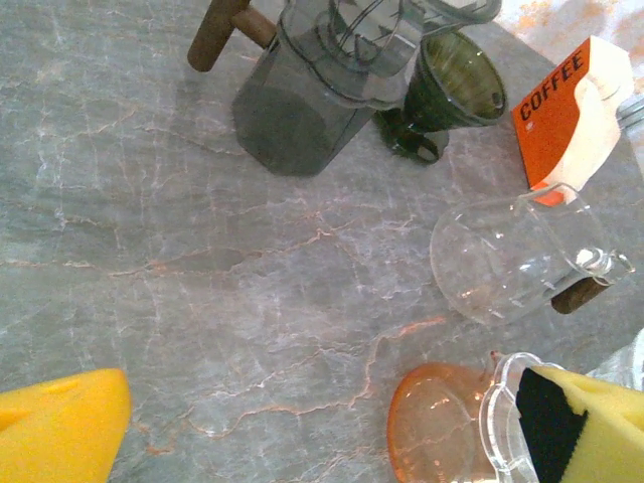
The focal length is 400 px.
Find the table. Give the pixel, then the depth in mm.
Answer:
(151, 252), 244 mm

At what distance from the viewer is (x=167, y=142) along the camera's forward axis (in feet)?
0.903

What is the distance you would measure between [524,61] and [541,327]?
1.490ft

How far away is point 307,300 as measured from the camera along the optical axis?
0.936 feet

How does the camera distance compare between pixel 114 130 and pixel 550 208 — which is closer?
pixel 114 130

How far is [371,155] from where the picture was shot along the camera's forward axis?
37.3 centimetres

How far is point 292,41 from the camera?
22.2 centimetres

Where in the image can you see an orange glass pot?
(433, 423)

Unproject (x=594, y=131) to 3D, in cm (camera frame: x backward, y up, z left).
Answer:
(-43.9, 12.5, -31.1)

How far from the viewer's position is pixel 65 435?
0.242ft

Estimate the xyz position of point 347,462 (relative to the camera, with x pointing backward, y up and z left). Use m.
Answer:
(-0.258, -0.144, -0.020)

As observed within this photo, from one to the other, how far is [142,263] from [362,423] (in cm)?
18.1

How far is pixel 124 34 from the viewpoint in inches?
11.35

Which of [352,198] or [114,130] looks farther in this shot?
[352,198]

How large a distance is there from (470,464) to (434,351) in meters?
0.088

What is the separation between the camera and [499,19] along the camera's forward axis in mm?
634

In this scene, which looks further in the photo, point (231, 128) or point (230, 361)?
point (231, 128)

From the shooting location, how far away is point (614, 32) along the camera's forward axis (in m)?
0.648

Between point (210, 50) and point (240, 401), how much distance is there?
0.769 feet
